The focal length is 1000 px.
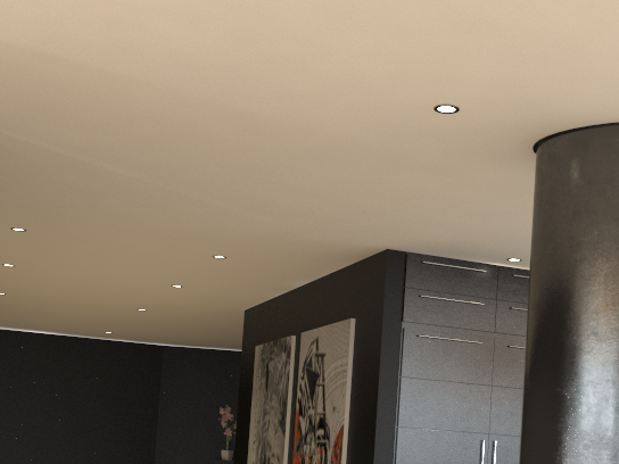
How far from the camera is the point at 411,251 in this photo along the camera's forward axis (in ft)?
22.8

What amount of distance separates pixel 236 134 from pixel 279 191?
0.96 metres

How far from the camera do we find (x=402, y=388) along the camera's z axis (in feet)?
22.1

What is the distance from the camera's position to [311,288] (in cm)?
838

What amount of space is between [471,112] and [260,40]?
991 mm

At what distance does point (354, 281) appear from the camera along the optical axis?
7.43m

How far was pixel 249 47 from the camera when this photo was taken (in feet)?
12.4

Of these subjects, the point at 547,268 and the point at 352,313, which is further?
the point at 352,313

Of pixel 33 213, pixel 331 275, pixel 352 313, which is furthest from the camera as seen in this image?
pixel 331 275

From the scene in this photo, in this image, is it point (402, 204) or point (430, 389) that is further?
point (430, 389)

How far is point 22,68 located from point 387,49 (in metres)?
1.48

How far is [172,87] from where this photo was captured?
166 inches

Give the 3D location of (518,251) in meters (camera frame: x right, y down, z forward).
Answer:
(1.39, 0.13, 6.70)

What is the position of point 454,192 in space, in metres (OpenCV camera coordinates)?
(0.77, -0.21, 5.41)

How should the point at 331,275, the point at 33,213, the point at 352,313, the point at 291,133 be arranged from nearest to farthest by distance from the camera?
the point at 291,133
the point at 33,213
the point at 352,313
the point at 331,275

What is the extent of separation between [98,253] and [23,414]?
670 cm

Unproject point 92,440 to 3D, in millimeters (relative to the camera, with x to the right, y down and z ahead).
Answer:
(-3040, 2903, 13967)

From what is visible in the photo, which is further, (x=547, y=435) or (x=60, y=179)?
(x=60, y=179)

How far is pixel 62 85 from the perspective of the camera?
433 centimetres

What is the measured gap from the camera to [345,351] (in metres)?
7.31

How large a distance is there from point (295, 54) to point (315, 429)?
14.6ft

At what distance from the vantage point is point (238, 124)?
4.62m

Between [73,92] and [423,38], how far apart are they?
5.27 feet
